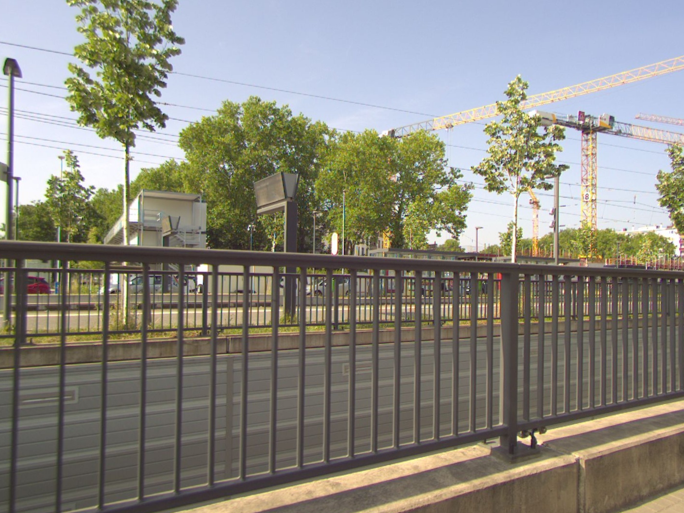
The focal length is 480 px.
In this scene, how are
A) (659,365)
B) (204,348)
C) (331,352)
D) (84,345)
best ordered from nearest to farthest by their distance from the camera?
(659,365) < (84,345) < (204,348) < (331,352)

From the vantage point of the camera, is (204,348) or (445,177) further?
(445,177)

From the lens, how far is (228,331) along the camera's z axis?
7.71 meters

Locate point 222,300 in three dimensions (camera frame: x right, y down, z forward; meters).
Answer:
(-5.09, 1.79, 19.97)

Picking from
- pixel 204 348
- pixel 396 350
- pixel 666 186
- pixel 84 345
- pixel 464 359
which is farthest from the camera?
pixel 666 186

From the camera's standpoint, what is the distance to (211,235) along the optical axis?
53077 millimetres

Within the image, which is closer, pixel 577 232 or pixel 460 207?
pixel 577 232

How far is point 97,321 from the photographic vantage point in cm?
797

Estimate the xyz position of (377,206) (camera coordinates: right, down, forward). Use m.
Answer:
(3.64, -4.98, 49.79)

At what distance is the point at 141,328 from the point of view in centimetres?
706

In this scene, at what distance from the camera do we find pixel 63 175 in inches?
825

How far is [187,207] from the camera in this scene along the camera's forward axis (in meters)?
43.5

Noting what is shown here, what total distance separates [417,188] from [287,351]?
44982 mm

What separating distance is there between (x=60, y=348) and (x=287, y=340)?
3402mm

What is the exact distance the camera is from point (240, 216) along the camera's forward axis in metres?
54.9

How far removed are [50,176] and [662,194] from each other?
82.5ft

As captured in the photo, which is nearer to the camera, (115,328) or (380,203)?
(115,328)

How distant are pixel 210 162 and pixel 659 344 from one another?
163ft

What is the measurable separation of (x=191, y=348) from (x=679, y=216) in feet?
61.8

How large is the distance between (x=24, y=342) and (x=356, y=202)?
46.8 metres

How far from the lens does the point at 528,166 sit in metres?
12.6

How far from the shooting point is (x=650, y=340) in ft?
11.6

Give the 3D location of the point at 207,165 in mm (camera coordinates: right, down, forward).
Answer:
(-14153, -9143, 49853)
